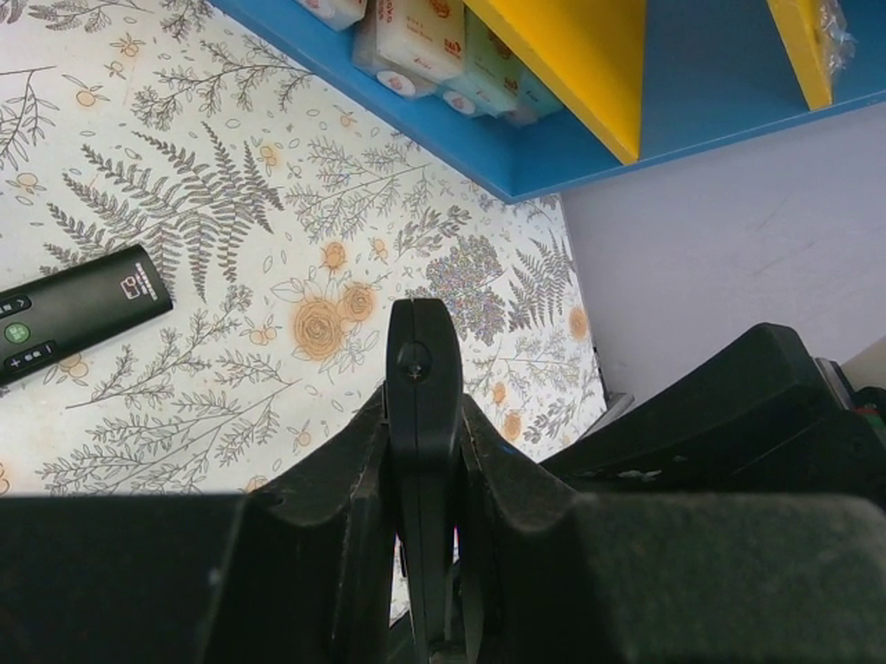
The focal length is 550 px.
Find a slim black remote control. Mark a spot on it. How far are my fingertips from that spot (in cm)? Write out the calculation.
Where the fingertips would meet: at (427, 402), depth ~ 14.9 cm
Slim black remote control: at (60, 314), depth ~ 26.1 cm
Forward = object depth - fingertip depth = 26.1 - 14.9 = 11.2 cm
Right of the fingertips ~ -18.0 cm
Down from the fingertips ~ -2.9 cm
Straight-line distance = sqrt(forward**2 + right**2 + down**2) = sqrt(11.2**2 + (-18.0)**2 + (-2.9)**2) = 21.4 cm
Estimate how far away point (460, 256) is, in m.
0.50
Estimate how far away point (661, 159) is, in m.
0.45
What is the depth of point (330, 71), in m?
0.39
